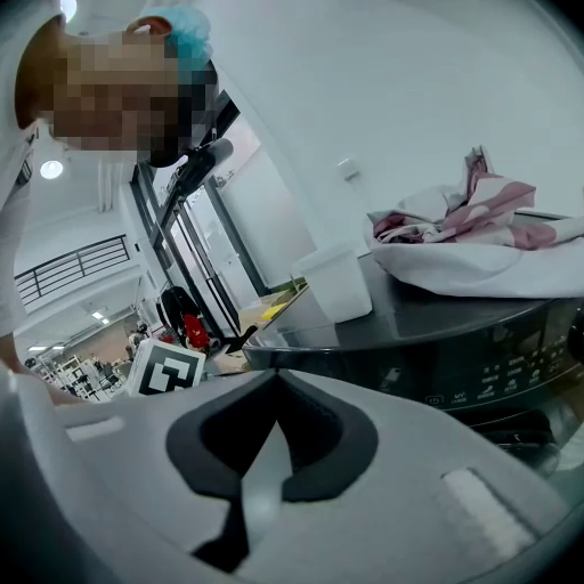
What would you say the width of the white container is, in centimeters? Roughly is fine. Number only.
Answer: 6
